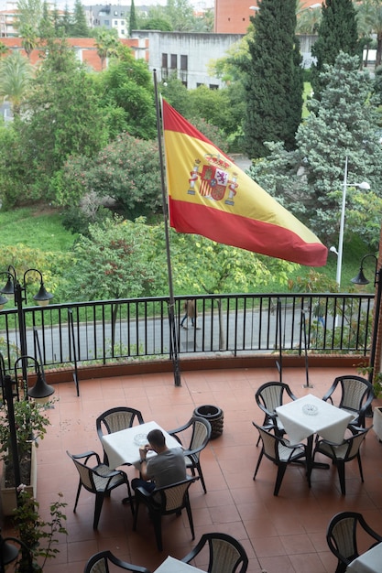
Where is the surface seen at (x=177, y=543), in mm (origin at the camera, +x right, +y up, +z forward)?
(-132, -2463, 6391)

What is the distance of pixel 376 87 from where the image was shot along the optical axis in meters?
32.3

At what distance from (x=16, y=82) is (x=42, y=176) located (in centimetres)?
1054

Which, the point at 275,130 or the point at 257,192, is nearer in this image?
the point at 257,192

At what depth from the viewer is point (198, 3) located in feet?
240

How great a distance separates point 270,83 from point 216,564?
94.6 feet

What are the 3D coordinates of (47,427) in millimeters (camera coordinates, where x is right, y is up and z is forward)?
(-1827, -1798, 8469)

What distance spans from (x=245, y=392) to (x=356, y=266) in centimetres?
2329

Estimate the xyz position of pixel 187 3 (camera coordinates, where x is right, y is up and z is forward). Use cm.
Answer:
(-39, 3025, 7112)

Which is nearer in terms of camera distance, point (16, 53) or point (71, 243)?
point (71, 243)

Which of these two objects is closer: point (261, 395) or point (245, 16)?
point (261, 395)

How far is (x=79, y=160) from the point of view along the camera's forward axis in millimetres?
30766

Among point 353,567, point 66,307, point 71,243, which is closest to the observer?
point 353,567

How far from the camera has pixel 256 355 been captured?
1012 centimetres

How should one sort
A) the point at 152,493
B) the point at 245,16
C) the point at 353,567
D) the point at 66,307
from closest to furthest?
the point at 353,567 < the point at 152,493 < the point at 66,307 < the point at 245,16

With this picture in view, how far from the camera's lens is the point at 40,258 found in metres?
21.3

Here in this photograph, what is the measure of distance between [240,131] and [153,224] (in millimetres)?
11578

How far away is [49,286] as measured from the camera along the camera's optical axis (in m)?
22.1

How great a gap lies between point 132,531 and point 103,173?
24.0 meters

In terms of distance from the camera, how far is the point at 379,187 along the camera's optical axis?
30.0 m

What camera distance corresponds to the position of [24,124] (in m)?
34.2

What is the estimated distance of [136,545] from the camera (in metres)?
6.37

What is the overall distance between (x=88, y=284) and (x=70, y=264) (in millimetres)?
2869
